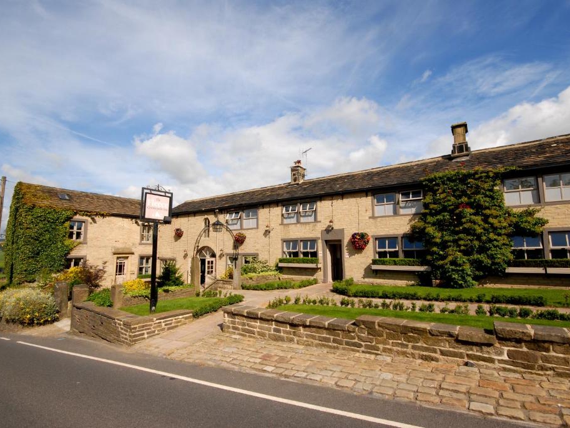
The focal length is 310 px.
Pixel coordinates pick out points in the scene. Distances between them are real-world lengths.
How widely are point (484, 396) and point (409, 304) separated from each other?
305 inches

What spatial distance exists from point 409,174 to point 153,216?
14488 mm

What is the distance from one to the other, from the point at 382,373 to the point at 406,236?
13045 mm

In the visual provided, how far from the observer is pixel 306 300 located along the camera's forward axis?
468 inches

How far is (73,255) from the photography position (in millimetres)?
24521

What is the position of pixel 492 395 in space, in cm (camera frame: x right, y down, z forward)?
(322, 282, 483)

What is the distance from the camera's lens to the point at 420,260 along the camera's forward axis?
55.6 feet

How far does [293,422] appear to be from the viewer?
4366 mm

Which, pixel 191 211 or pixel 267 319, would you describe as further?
pixel 191 211

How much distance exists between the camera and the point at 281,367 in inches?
261

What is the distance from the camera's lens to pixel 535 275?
47.0 feet

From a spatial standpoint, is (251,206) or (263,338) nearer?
(263,338)

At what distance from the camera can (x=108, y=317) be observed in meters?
10.7

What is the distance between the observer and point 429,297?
13.2m

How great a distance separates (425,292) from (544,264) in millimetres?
5473

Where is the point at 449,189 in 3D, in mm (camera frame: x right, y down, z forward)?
(8722, -1322, 16566)

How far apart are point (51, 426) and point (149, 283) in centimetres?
2118

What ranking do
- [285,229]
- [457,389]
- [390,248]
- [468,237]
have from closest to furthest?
1. [457,389]
2. [468,237]
3. [390,248]
4. [285,229]

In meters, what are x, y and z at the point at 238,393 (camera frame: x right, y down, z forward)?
(-0.81, 3.13, 5.44)

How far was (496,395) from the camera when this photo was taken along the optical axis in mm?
4829

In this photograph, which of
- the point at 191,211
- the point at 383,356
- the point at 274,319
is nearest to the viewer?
the point at 383,356

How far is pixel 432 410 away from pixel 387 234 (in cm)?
1455

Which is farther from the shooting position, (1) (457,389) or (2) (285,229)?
(2) (285,229)
